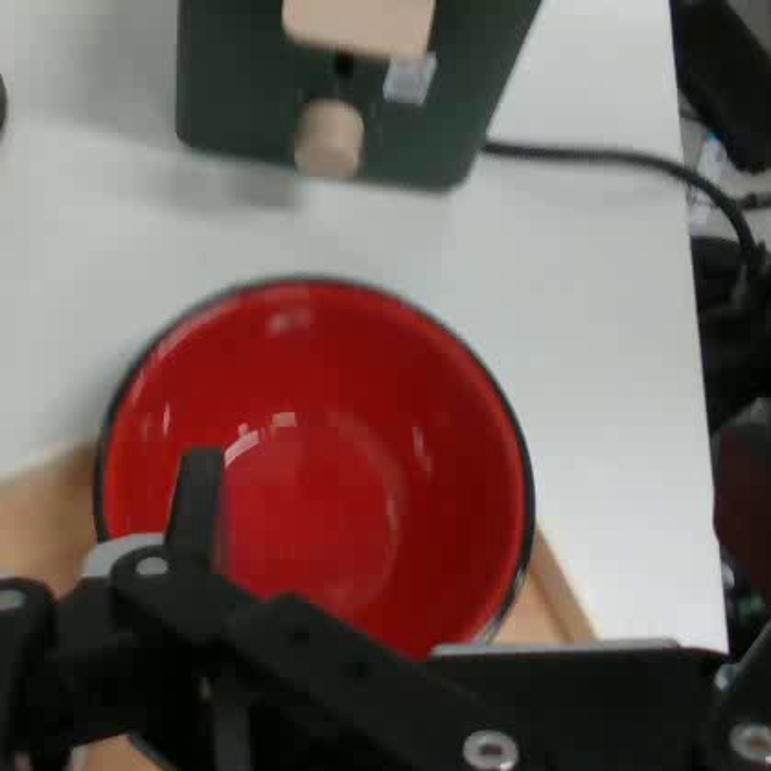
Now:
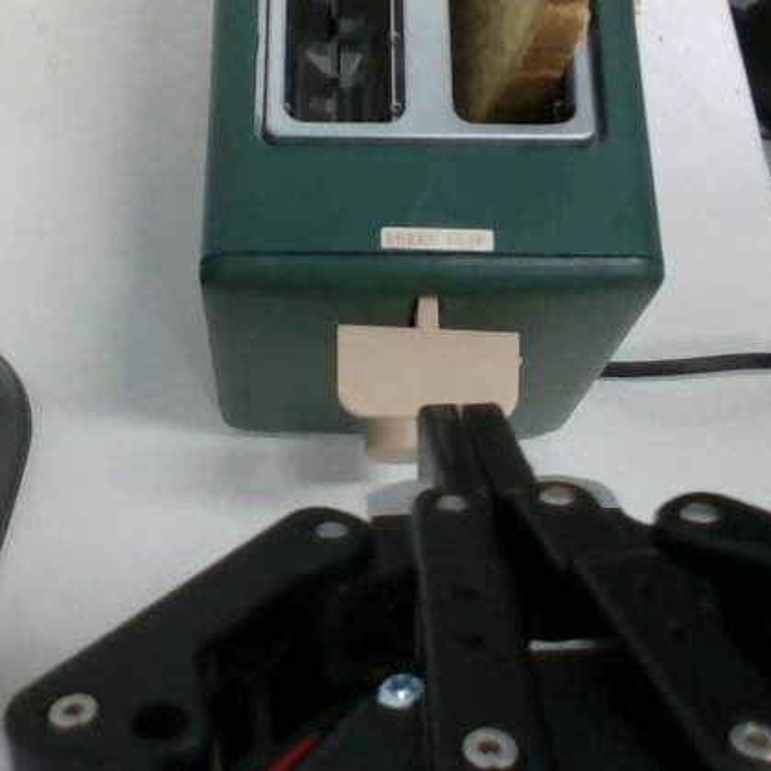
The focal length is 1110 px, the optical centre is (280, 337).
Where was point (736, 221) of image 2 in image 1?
[636, 53]
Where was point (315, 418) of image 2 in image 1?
[256, 135]
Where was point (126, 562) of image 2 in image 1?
[75, 238]
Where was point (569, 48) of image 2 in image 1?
out of view
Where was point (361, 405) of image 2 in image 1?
[302, 28]
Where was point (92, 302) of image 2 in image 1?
[74, 32]
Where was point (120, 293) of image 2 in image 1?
[100, 29]
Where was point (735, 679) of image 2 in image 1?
on the gripper
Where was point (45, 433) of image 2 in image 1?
[17, 128]
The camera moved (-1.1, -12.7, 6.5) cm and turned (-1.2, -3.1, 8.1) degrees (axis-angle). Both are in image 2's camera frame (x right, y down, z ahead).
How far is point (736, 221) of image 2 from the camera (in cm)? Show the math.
Match in image 1: (636, 53)
Lens distortion: small
Corrected for the turn = (636, 53) rotated by (1.2, 3.1, -8.1) degrees = (659, -30)
Shift in y = -30 - 221 = -251 px
Pixels from centre = -30 - 337 = -367 px
Depth = (focal length × move down - pixels from centre × move ahead) / shift = (1110 × (-12.7) - (-367) × 6.5) / (-251) = (-14097 - (-2385.5)) / (-251) = -11711.5 / (-251) = 46.7 cm
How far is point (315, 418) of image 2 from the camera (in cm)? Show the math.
Match in image 1: (256, 135)
Lens distortion: small
Corrected for the turn = (256, 135) rotated by (1.2, 3.1, -8.1) degrees = (286, 112)
Shift in y = 112 - 418 = -306 px
Pixels from centre = 112 - 337 = -225 px
Depth = (focal length × move down - pixels from centre × move ahead) / shift = (1110 × (-12.7) - (-225) × 6.5) / (-306) = (-14097 - (-1462.5)) / (-306) = -12634.5 / (-306) = 41.3 cm
